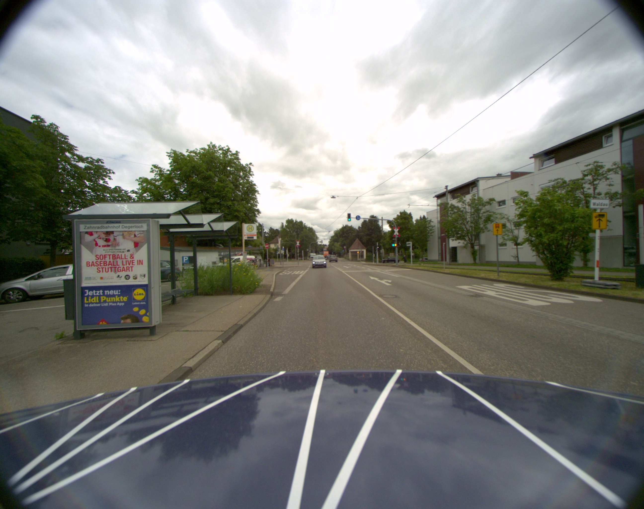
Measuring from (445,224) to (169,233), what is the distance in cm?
3040

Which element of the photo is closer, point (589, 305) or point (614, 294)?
point (589, 305)

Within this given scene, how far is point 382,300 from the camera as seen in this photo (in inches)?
324

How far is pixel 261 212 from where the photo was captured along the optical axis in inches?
1449

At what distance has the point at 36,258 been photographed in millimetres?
14923

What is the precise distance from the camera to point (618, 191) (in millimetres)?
16890

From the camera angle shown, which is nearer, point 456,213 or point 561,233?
point 561,233

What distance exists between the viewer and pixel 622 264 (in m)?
16.9

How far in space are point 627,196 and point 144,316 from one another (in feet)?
87.6

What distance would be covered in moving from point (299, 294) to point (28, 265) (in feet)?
58.8

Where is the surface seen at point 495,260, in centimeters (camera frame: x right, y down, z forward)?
(2107, 36, 2768)

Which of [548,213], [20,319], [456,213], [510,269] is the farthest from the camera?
[456,213]

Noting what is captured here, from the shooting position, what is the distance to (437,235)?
135 ft

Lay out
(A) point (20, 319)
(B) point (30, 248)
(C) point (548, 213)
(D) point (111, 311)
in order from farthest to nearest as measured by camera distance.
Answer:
(B) point (30, 248), (C) point (548, 213), (A) point (20, 319), (D) point (111, 311)

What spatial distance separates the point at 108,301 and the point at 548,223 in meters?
13.9

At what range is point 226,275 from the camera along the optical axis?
8.86 m

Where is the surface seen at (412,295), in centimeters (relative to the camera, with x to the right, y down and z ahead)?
(357, 155, 907)

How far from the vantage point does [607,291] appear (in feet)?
24.3

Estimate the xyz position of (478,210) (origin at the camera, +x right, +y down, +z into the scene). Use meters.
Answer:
(18.33, -5.52, 26.77)

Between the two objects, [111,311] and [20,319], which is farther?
[20,319]

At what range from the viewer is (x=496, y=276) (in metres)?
13.0

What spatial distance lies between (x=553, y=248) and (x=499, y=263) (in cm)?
2087

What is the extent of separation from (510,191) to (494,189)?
2.26 metres
